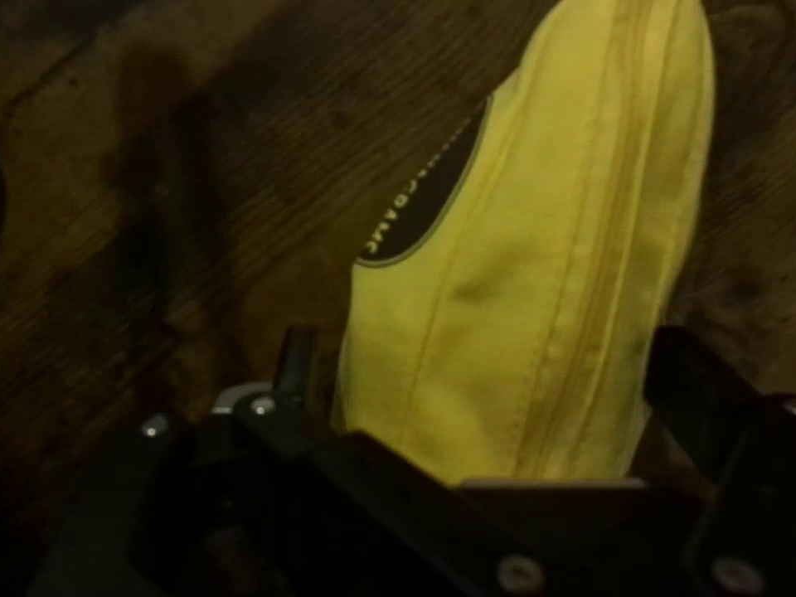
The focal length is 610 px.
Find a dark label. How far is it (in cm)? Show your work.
Pixel: (417, 210)
Opposite edges: (374, 266), (483, 124)
Apparent size = sqrt((483 - 374)^2 + (266 - 124)^2) = 179 px
True size ≈ 4.3 cm
Depth = focal length * true size / apparent size = 610 * 4.3 / 179 = 14.7 cm
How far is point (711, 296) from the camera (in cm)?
18.4
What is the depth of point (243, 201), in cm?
18.2
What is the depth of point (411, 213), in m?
0.15
